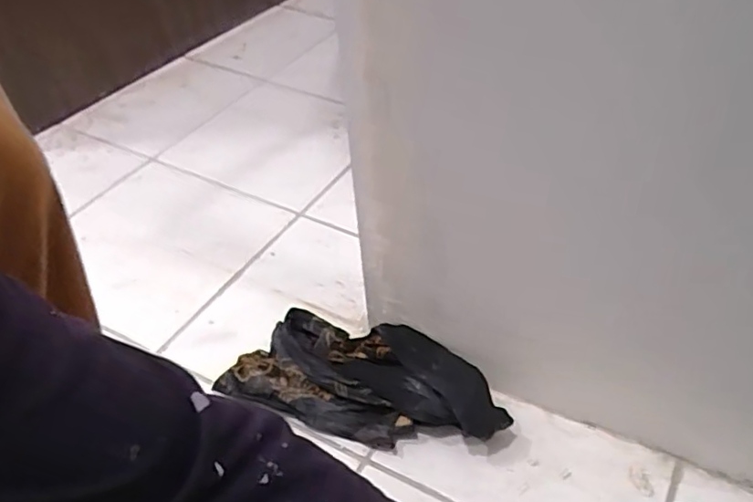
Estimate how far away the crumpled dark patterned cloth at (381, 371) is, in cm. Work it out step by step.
Opposite edges: (247, 354), (506, 429)
True size ≈ 30.3 cm
Apparent size = sqrt((506 - 247)^2 + (429 - 354)^2) = 270 px
Focal length ≈ 590 px
Depth = focal length * true size / apparent size = 590 * 30.3 / 270 = 66.2 cm
